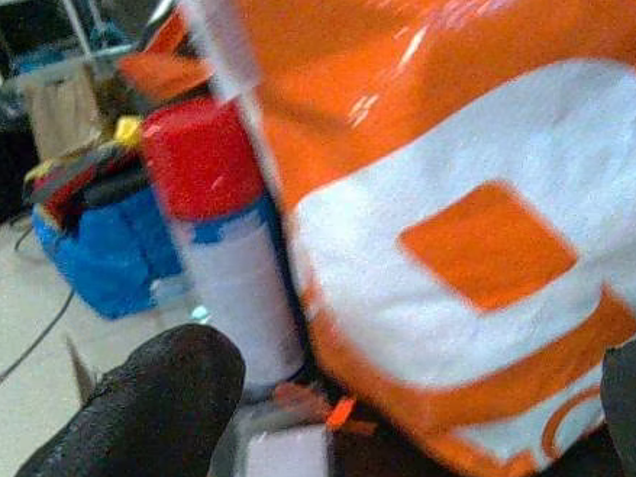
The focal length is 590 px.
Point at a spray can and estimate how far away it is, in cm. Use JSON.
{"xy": [199, 152], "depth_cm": 31.3}
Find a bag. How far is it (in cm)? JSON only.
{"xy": [539, 170], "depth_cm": 23.8}
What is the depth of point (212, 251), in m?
0.347
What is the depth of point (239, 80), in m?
0.245
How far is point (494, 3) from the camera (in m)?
0.204
